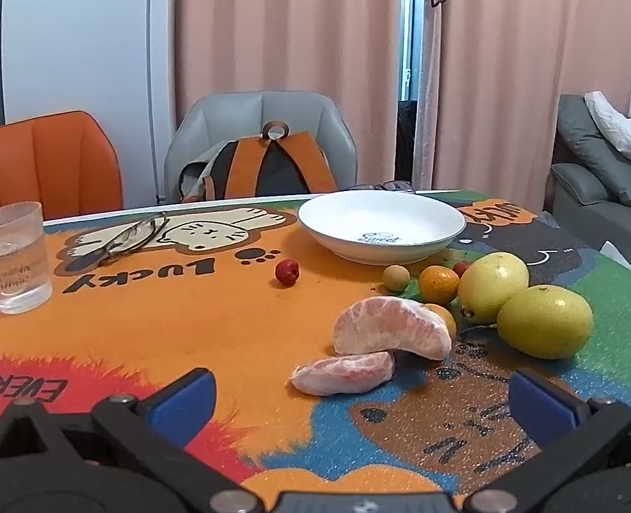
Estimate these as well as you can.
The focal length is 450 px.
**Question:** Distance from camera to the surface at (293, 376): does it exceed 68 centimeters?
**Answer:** no

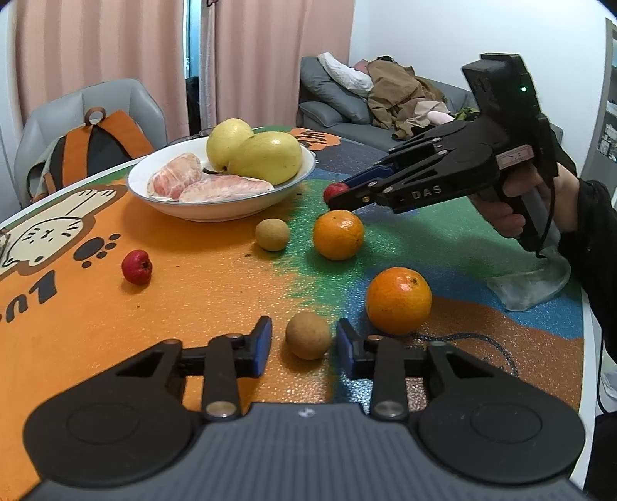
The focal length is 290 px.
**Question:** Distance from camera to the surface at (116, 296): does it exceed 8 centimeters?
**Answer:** yes

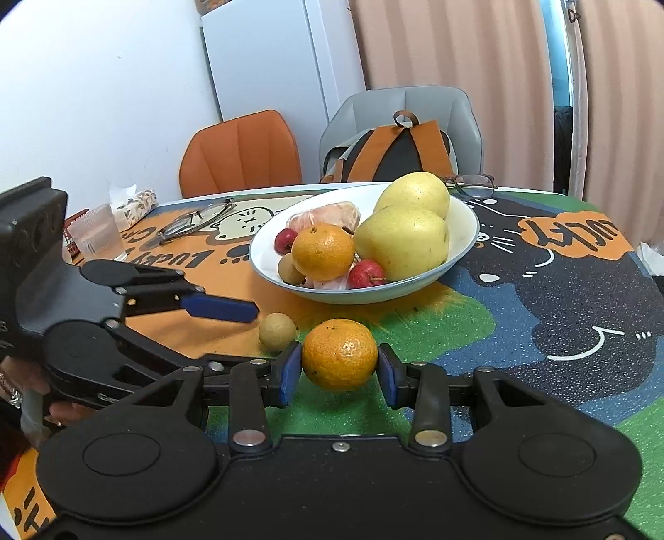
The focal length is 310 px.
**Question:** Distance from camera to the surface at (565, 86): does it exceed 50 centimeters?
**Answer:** yes

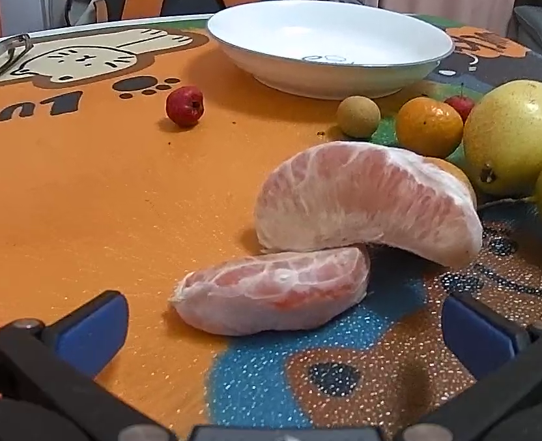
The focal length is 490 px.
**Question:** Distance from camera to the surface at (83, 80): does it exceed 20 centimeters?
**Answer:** yes

